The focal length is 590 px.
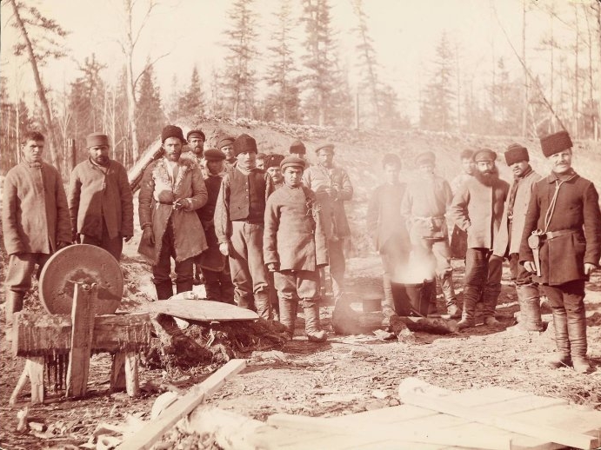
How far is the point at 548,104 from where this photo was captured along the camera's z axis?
15.5 ft

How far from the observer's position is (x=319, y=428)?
3.03 m

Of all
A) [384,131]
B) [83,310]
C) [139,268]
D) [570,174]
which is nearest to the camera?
[83,310]

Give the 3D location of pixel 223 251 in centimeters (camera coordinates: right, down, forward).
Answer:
(-71, 24, 543)

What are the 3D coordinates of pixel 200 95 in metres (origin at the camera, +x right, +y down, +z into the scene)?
(-0.69, -0.90, 4.09)

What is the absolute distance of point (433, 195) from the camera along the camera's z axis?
621 cm

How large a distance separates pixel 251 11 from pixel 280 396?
8.07 feet

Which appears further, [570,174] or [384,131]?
[384,131]

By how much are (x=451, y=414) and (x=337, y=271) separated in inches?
126

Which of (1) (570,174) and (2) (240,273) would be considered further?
(2) (240,273)

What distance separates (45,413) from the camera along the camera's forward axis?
11.0ft

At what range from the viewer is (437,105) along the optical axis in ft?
15.1

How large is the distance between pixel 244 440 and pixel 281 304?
2431mm

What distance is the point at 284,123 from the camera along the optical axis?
4.40m

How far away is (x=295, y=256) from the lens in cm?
523

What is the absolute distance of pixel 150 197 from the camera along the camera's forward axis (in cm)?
519

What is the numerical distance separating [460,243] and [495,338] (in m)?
1.64

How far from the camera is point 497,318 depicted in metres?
6.21

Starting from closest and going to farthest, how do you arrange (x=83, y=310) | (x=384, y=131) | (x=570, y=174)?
(x=83, y=310)
(x=570, y=174)
(x=384, y=131)

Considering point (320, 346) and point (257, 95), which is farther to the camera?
point (320, 346)

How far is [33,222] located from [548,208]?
369cm

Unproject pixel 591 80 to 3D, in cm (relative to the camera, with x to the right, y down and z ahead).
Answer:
(232, -116, 471)

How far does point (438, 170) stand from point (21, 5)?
4272 millimetres
